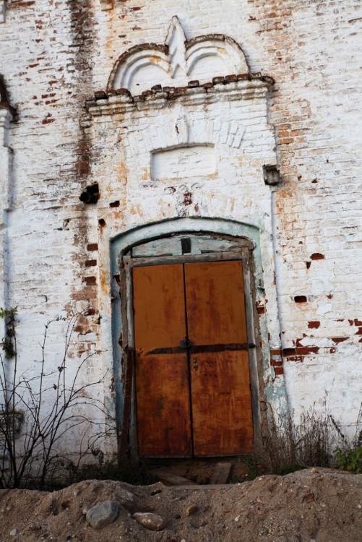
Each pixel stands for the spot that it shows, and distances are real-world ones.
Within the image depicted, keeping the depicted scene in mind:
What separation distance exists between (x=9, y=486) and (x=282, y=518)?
249 cm

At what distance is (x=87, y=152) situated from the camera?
600cm

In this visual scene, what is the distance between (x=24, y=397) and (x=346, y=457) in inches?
132

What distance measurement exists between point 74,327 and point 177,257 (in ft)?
4.50

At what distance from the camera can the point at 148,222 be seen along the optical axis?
18.6 ft

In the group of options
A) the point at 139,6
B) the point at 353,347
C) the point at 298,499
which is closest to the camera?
the point at 298,499

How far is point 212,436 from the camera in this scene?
209 inches

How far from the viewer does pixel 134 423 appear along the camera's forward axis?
17.8ft

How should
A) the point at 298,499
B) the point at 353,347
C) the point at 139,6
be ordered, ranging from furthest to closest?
the point at 139,6
the point at 353,347
the point at 298,499

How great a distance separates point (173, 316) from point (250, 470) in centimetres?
173

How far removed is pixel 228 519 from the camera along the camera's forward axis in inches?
139

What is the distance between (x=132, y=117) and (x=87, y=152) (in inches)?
26.1

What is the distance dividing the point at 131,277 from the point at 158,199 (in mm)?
917

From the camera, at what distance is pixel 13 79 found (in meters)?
6.32

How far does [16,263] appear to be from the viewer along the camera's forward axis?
19.3 ft

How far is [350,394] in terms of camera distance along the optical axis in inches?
203

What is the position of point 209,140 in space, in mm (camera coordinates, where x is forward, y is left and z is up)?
(5797, -327, 1476)

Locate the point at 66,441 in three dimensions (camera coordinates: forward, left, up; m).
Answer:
(5.40, 1.21, -1.79)

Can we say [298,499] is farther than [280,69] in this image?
No

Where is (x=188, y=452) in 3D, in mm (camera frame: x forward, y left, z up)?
(5316, -83, -1879)

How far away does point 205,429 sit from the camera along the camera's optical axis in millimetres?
5340

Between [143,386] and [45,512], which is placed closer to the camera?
[45,512]
